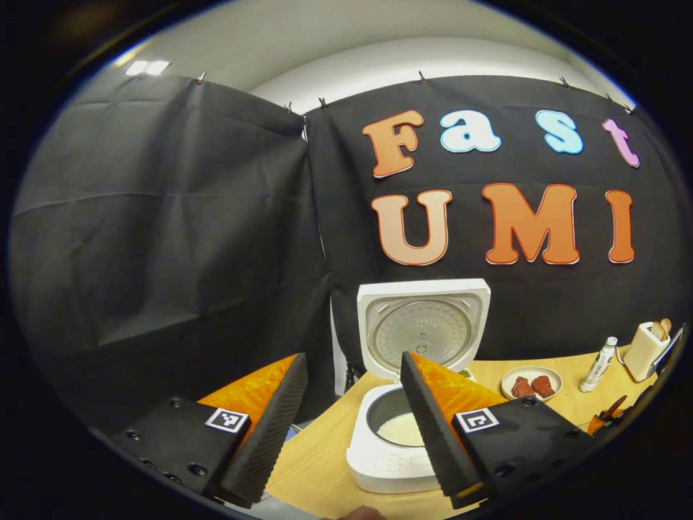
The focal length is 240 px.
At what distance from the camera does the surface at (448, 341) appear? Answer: 397mm
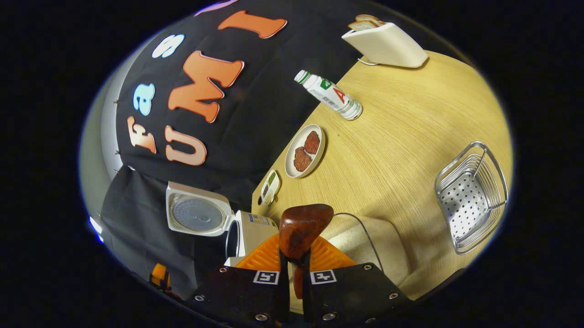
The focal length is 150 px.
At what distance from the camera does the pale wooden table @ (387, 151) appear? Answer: 242mm
